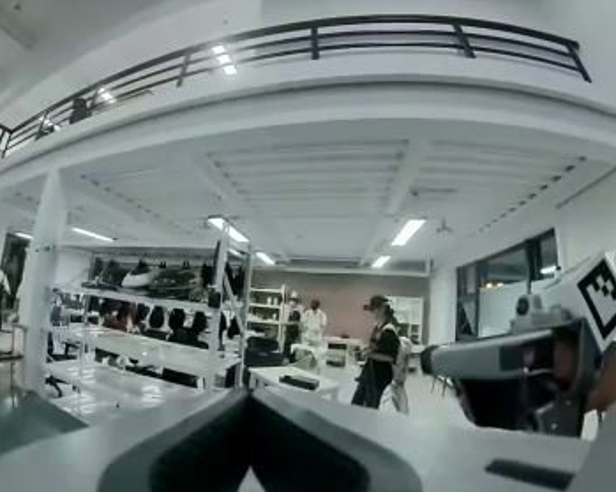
is the camera less than 2 m away from the surface at (x=253, y=126)
Reply YES or NO.
YES
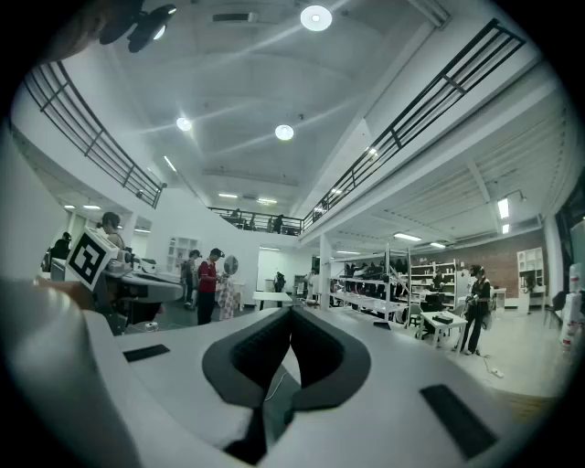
is the camera less than 2 m away from the surface at (x=366, y=288)
Reply YES or NO.
NO
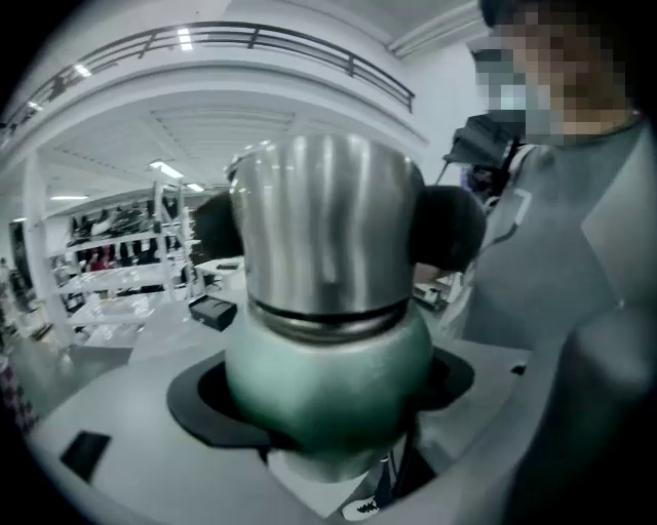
is the camera less than 2.8 m away from the surface at (x=392, y=128)
Reply YES or NO.
YES
